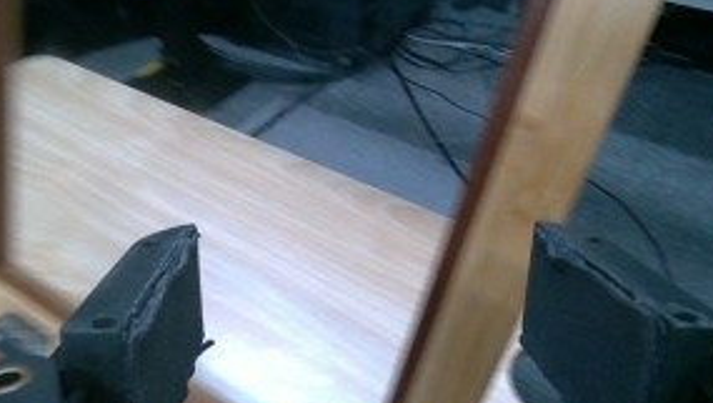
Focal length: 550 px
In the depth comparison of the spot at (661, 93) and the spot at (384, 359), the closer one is the spot at (384, 359).
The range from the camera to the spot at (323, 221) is 0.384 metres.
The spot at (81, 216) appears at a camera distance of 0.376 metres.
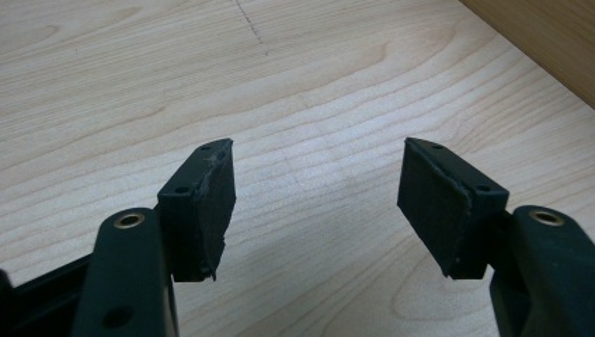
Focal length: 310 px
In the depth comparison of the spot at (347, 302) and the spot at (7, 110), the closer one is the spot at (347, 302).
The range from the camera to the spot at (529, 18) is 0.172 metres.
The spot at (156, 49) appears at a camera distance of 0.180 metres.
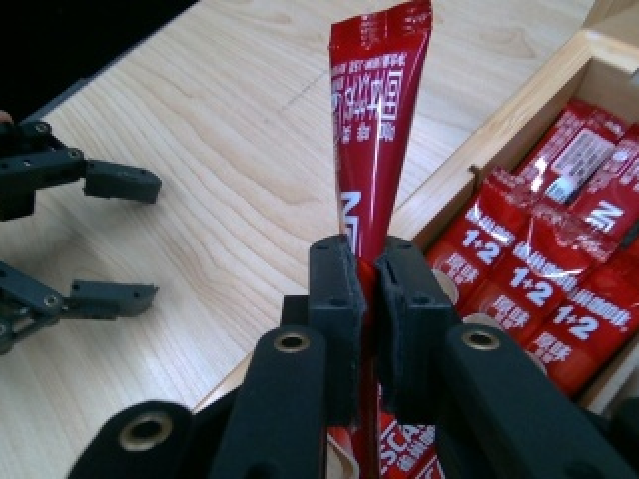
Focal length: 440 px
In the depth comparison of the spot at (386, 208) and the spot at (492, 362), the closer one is the spot at (492, 362).
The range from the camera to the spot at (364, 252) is 0.093 metres.
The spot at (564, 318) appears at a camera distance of 0.129 metres.
